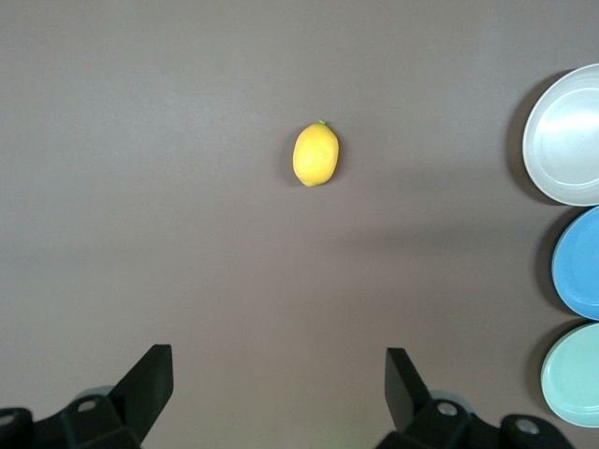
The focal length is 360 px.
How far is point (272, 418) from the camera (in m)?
0.651
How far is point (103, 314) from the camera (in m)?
0.613
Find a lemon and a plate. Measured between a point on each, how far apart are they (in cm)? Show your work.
Lemon: pixel (316, 145), depth ≈ 49.2 cm
Plate: pixel (560, 142), depth ≈ 52.6 cm
Offset in the image plane ≈ 35.8 cm
Depth offset = 52.6 − 49.2 = 3.4 cm
Distance = √(offset in the image plane² + depth offset²) = √(35.8² + 3.4²) = 36.0 cm
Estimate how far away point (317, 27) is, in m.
0.510
